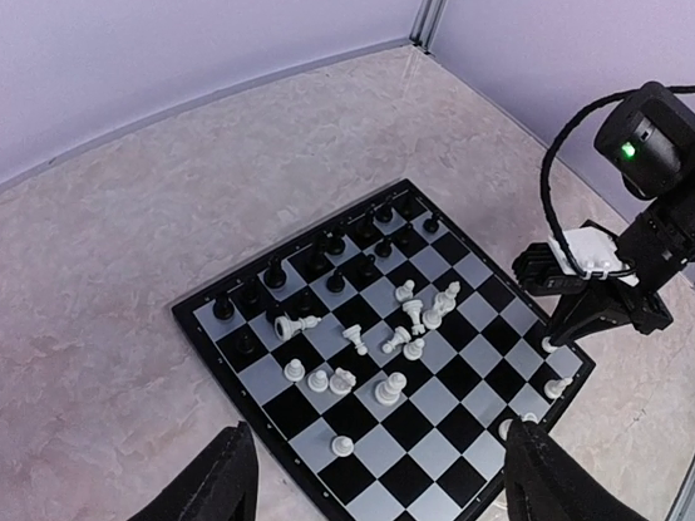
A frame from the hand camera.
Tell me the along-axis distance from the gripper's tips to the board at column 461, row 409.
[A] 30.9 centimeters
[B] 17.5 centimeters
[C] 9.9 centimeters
B
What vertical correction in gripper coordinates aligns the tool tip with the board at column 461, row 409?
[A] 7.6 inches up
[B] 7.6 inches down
B
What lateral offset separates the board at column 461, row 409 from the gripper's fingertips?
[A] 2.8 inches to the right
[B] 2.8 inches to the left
A
